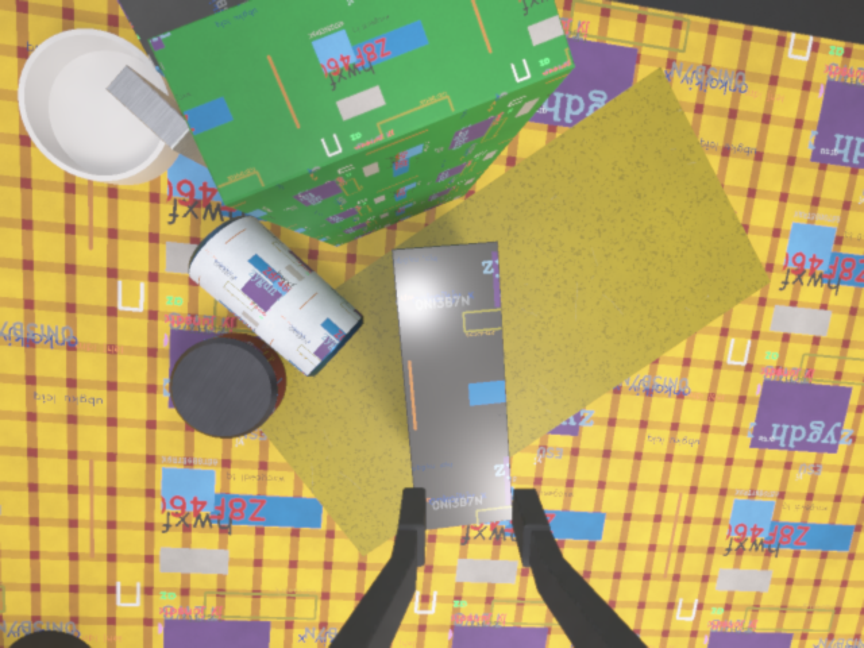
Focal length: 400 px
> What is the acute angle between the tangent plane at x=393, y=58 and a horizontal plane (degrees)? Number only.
0
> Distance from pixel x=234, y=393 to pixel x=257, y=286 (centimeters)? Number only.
9.8
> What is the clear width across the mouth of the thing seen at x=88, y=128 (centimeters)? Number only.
9.8
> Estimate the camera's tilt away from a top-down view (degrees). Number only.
9
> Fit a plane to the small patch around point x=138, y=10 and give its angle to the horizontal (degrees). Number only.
0
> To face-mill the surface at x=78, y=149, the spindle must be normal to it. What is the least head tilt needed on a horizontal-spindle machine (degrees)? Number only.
90
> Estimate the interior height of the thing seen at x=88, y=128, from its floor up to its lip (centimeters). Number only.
1.9
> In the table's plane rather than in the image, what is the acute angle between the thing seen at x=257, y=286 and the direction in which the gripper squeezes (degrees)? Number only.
44
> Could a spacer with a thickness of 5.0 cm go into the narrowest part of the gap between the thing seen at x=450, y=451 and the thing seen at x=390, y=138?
No.
